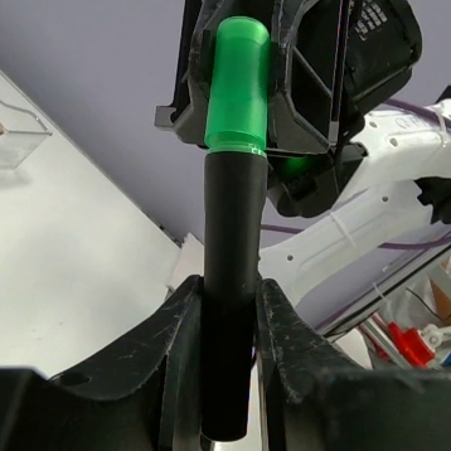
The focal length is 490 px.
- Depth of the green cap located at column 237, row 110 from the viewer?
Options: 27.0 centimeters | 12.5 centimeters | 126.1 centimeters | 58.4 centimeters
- 12.5 centimeters
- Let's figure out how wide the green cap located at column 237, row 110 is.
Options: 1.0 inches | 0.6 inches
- 0.6 inches
